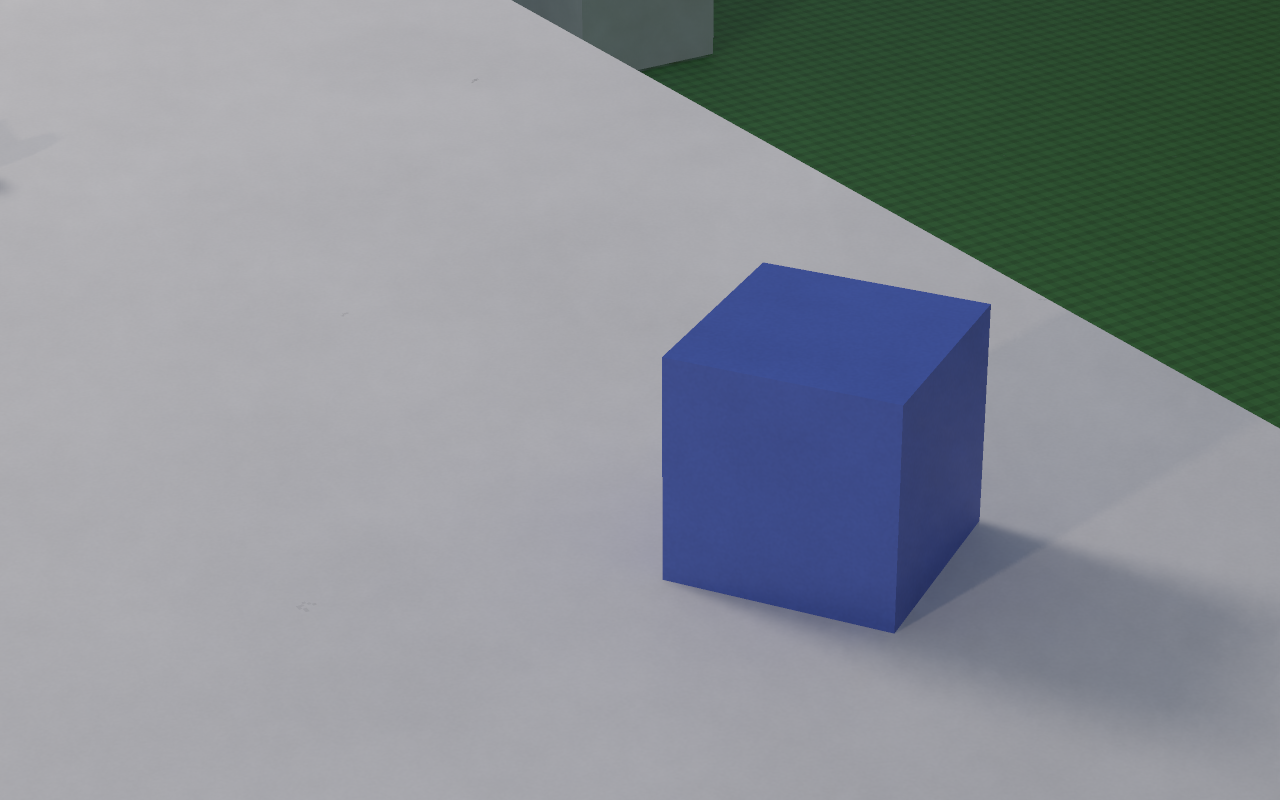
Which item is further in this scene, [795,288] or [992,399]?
[992,399]

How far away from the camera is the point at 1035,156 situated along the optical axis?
270.9 centimetres

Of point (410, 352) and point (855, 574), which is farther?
point (410, 352)

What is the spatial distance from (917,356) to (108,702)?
0.152 meters

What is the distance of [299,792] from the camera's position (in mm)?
465

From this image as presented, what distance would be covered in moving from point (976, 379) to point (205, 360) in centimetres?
17.5

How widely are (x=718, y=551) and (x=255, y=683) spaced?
86 millimetres

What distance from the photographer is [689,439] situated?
0.510 m

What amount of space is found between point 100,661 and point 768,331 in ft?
0.431

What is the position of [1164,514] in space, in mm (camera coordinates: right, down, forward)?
(100, 22, 546)

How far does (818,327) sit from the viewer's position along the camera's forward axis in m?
0.516

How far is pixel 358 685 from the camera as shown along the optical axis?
49.4 centimetres

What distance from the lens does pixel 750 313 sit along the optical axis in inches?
20.52

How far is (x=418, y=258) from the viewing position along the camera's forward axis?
25.84 inches

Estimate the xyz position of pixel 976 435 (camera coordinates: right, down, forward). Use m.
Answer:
(0.062, 0.007, 0.532)

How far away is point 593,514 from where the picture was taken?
21.57 inches

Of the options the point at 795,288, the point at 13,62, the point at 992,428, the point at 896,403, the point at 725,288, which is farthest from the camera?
the point at 13,62
